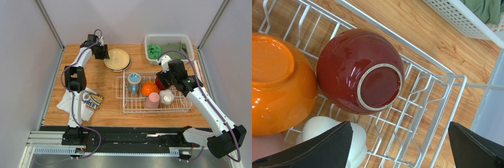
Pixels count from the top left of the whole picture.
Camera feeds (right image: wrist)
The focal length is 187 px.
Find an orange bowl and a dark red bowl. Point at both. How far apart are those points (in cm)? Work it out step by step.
Orange bowl: at (262, 82), depth ≈ 16.6 cm
Dark red bowl: at (357, 69), depth ≈ 20.5 cm
Offset in the image plane ≈ 7.9 cm
Depth offset = 20.5 − 16.6 = 3.9 cm
Total distance = √(offset in the image plane² + depth offset²) = √(7.9² + 3.9²) = 8.8 cm
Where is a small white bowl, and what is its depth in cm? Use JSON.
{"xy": [316, 128], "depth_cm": 22.6}
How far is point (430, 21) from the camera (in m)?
0.396
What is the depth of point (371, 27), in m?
0.342
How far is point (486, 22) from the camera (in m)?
0.401
